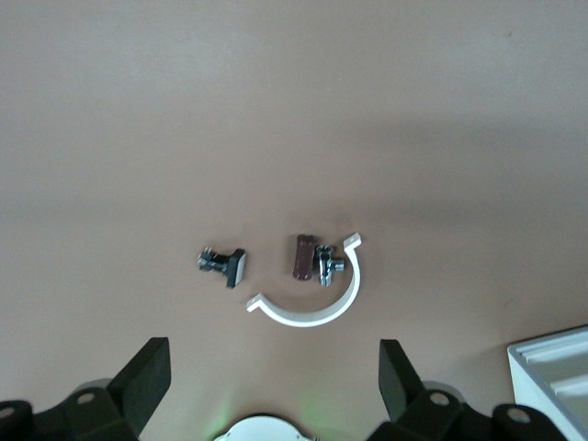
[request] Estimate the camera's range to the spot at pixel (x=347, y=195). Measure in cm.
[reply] Around 49.1 centimeters.
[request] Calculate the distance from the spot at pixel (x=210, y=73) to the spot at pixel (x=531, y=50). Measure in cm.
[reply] Around 39.0 centimeters.
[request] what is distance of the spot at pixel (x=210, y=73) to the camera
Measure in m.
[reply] It's roughly 0.436 meters from the lens.
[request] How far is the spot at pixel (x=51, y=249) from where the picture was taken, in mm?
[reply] It's roughly 523 millimeters from the lens.
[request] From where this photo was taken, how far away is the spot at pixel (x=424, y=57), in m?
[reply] Close to 0.429 meters.
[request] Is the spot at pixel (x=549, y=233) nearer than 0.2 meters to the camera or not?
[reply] no
